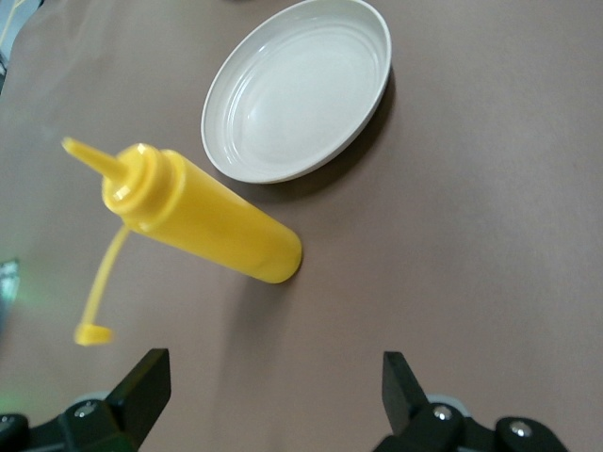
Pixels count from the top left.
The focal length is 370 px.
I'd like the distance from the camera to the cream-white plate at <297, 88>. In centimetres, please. approx. 35.6 centimetres
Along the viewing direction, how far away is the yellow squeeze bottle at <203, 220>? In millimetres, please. approx. 197 millimetres
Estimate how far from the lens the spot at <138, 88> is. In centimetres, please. approx. 52.0 centimetres
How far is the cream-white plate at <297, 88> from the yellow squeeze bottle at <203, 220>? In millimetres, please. approx. 213 millimetres
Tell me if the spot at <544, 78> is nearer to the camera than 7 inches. no
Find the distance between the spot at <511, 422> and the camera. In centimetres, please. approx. 9.8 centimetres
